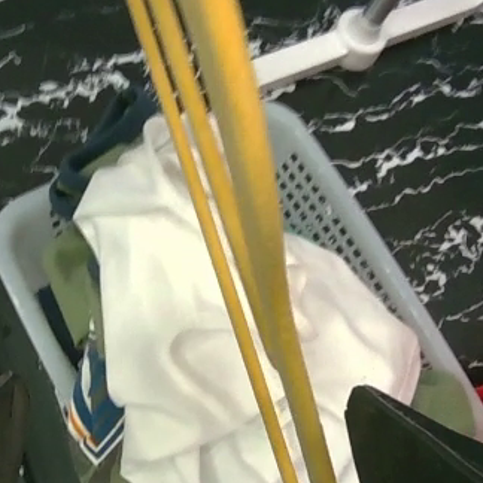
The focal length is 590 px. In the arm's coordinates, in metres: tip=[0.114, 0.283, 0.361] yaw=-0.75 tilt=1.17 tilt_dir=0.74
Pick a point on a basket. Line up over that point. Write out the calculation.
Basket: pixel (322, 212)
Spot straight below the gripper: (126, 446)
Error right in the image ≈ 0.161 m
Error up in the image ≈ 0.195 m
Image right, in the arm's axes = (cos(yaw), sin(yaw)) = (cos(-0.75), sin(-0.75)) = (0.732, -0.682)
Image up, in the arm's axes = (-sin(yaw), cos(yaw)) = (0.682, 0.732)
Move = error right × image right + error up × image up = 0.161 × (0.732, -0.682) + 0.195 × (0.682, 0.732) = (0.251, 0.033) m
Target = tip + move = (0.114, 0.283) + (0.251, 0.033) = (0.365, 0.316) m
Length of the move = √(0.251² + 0.033²) = 0.253 m
Lined up to begin with (within 0.02 m)? 0.253 ≥ 0.02, so no
